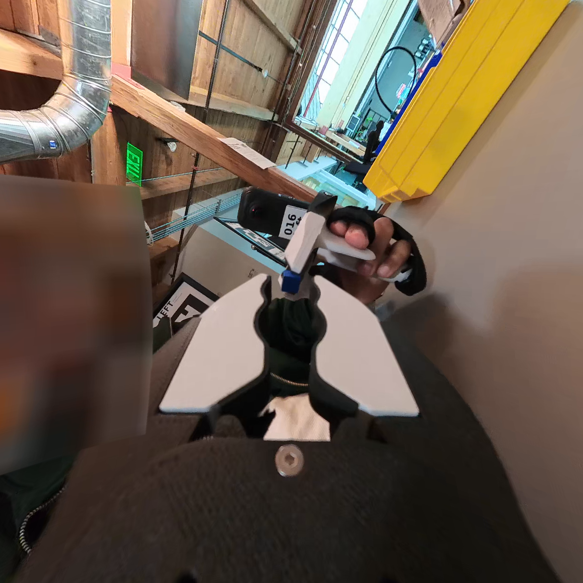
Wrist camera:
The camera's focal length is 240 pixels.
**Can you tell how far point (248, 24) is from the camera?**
12.0 ft.

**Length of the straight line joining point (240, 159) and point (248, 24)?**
11.3 ft.

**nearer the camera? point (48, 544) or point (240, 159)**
Point (48, 544).

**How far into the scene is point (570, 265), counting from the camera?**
0.4 ft.

